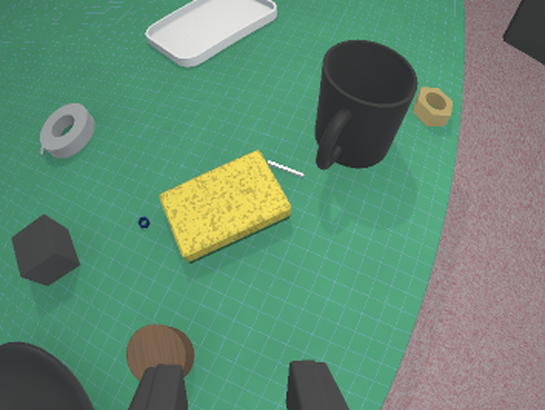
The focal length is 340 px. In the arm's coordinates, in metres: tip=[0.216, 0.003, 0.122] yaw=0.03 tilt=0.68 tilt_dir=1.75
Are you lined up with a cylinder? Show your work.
Cylinder: at (159, 349)
Spot straight below the gripper: (263, 359)
Error right in the picture ≈ -0.077 m
Error up in the picture ≈ 0.009 m
Picture right, in the arm's axes = (cos(yaw), sin(yaw)) = (cos(0.03), sin(0.03)) = (1.000, 0.030)
Picture up, in the arm's axes = (-sin(yaw), cos(yaw)) = (-0.030, 1.000)
Move = error right × picture right + error up × picture up = -0.077 × (1.000, 0.030) + 0.009 × (-0.030, 1.000) = (-0.077, 0.007) m
Target = tip + move = (0.216, 0.003) + (-0.077, 0.007) = (0.139, 0.010) m
Distance to move = √((-0.077)² + 0.007²) = 0.077 m
Lined up (within 0.02 m)? 0.077 ≥ 0.02, so no
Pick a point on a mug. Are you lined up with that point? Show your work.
Mug: at (367, 120)
Spot straight below the gripper: (263, 359)
Error right in the picture ≈ 0.092 m
Error up in the picture ≈ 0.164 m
Picture right, in the arm's axes = (cos(yaw), sin(yaw)) = (cos(0.03), sin(0.03)) = (1.000, 0.030)
Picture up, in the arm's axes = (-sin(yaw), cos(yaw)) = (-0.030, 1.000)
Move = error right × picture right + error up × picture up = 0.092 × (1.000, 0.030) + 0.164 × (-0.030, 1.000) = (0.087, 0.167) m
Target = tip + move = (0.216, 0.003) + (0.087, 0.167) = (0.303, 0.170) m
Distance to move = √(0.087² + 0.167²) = 0.188 m
Lined up (within 0.02 m)? 0.188 ≥ 0.02, so no
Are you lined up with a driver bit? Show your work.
Driver bit: at (285, 168)
Spot straight below the gripper: (263, 359)
Error right in the picture ≈ 0.030 m
Error up in the picture ≈ 0.165 m
Picture right, in the arm's axes = (cos(yaw), sin(yaw)) = (cos(0.03), sin(0.03)) = (1.000, 0.030)
Picture up, in the arm's axes = (-sin(yaw), cos(yaw)) = (-0.030, 1.000)
Move = error right × picture right + error up × picture up = 0.030 × (1.000, 0.030) + 0.165 × (-0.030, 1.000) = (0.025, 0.166) m
Target = tip + move = (0.216, 0.003) + (0.025, 0.166) = (0.241, 0.169) m
Distance to move = √(0.025² + 0.166²) = 0.168 m
Lined up (within 0.02 m)? 0.168 ≥ 0.02, so no
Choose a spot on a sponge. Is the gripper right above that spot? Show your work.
Sponge: at (225, 207)
Spot straight below the gripper: (263, 359)
Error right in the picture ≈ -0.023 m
Error up in the picture ≈ 0.122 m
Picture right, in the arm's axes = (cos(yaw), sin(yaw)) = (cos(0.03), sin(0.03)) = (1.000, 0.030)
Picture up, in the arm's axes = (-sin(yaw), cos(yaw)) = (-0.030, 1.000)
Move = error right × picture right + error up × picture up = -0.023 × (1.000, 0.030) + 0.122 × (-0.030, 1.000) = (-0.027, 0.121) m
Target = tip + move = (0.216, 0.003) + (-0.027, 0.121) = (0.189, 0.124) m
Distance to move = √((-0.027)² + 0.121²) = 0.124 m
Lined up (within 0.02 m)? 0.124 ≥ 0.02, so no
